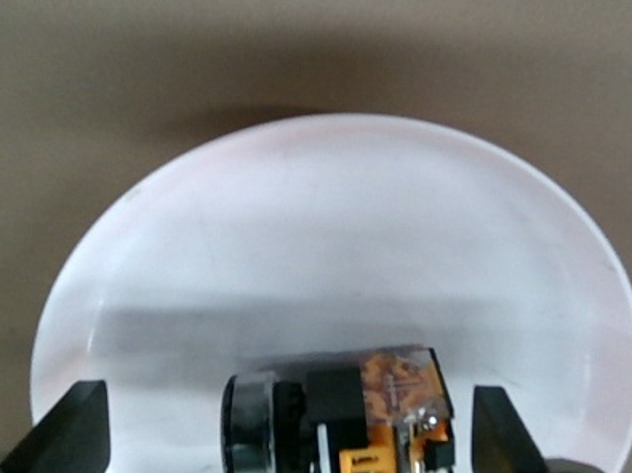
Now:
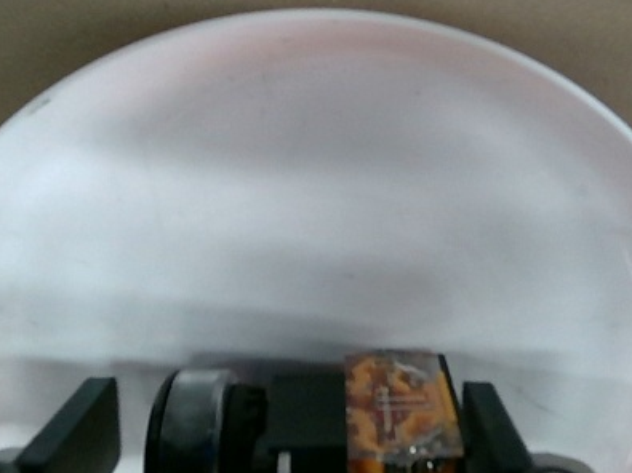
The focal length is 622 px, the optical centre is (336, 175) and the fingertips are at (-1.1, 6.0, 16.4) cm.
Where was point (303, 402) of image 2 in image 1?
[331, 389]
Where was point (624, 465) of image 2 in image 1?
[579, 420]
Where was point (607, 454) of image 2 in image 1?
[565, 413]
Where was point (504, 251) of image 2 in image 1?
[470, 266]
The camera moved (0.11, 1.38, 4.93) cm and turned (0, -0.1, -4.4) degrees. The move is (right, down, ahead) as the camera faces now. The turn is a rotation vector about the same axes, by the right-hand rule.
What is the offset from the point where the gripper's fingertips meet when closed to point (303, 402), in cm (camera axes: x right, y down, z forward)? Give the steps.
In image 1: (331, 389)
Lens distortion: small
Corrected for the turn = (331, 389) rotated by (0, 0.1, 4.4) degrees = (316, 388)
Shift in y = 388 - 402 = -14 px
Pixels from centre = 388 - 175 = 213 px
Depth = (focal length · move down - pixels from centre · move ahead) / shift = (622 · 1.38 - 213 · 4.93) / (-14) = (858.36 - 1050.09) / (-14) = -191.73 / (-14) = 13.7 cm
Right of the camera = (x - centre x) · depth / focal length = (303 - 336) · 13.7 / 622 = -0.7 cm
Down from the camera = (y - centre y) · depth / focal length = (402 - 175) · 13.7 / 622 = 5.0 cm
Offset = (right, down, depth) - fingertips = (-0.7, 5.0, 13.7) - (-1.1, 6.0, 16.4) = (0.4, -1.0, -2.7) cm
Between the fingers? maybe
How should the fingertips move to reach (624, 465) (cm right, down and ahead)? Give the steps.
In image 1: (579, 420)
Lens distortion: small
Corrected for the turn = (579, 420) rotated by (0, 0.1, 4.4) degrees = (561, 438)
Shift in x = 561 - 624 = -63 px
Pixels from centre = 561 - 336 = 225 px
Depth = (focal length · move right - pixels from centre · move ahead) / shift = (622 · 0.11 - 225 · 4.93) / (-63) = (68.42 - 1109.25) / (-63) = -1040.83 / (-63) = 16.5 cm
Right of the camera = (x - centre x) · depth / focal length = (624 - 336) · 16.5 / 622 = 7.6 cm
Down from the camera = (y - centre y) · depth / focal length = (465 - 175) · 16.5 / 622 = 7.7 cm
Offset = (right, down, depth) - fingertips = (7.6, 7.7, 16.5) - (-1.1, 6.0, 16.4) = (8.7, 1.7, 0.1) cm
Between the fingers? no
